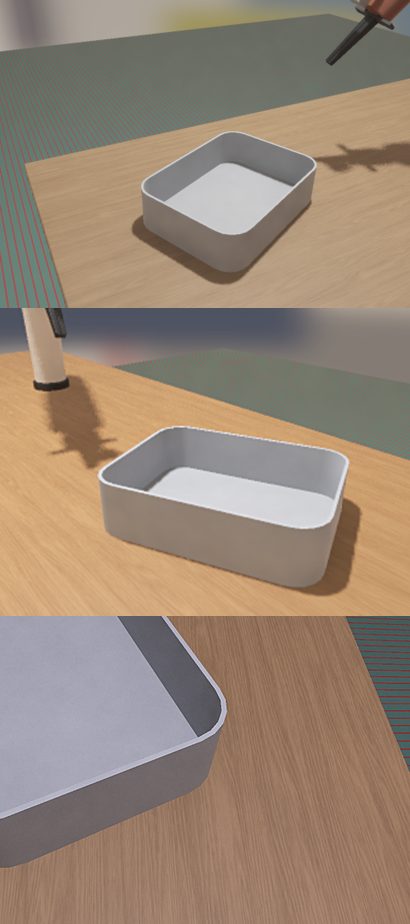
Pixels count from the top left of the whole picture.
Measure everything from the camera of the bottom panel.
the bin at pixel <72, 718> distance to camera (inches): 14.9
the surface at <217, 702> distance to camera (inches): 13.0
the surface at <300, 623> distance to camera (inches): 19.5
the surface at <107, 626> distance to camera (inches): 17.5
the surface at <297, 844> distance to camera (inches): 13.8
the surface at <221, 897> distance to camera (inches): 12.6
